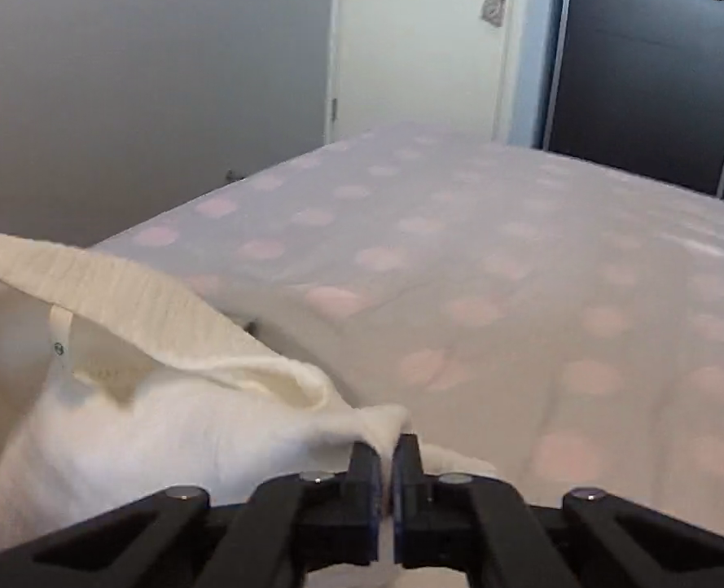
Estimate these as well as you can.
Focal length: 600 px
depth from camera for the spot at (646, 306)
80.5 cm or so.
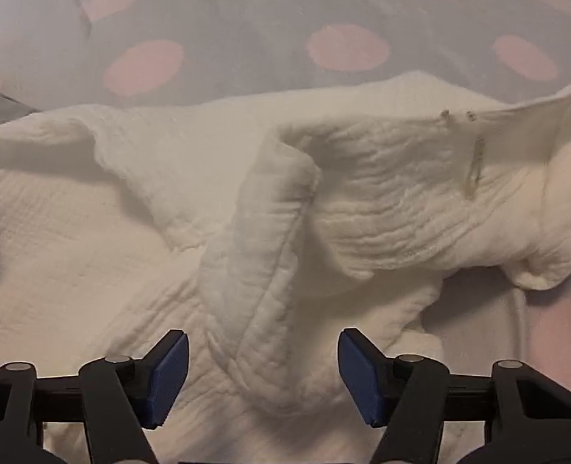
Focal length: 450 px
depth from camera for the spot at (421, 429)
7.2 cm or so.
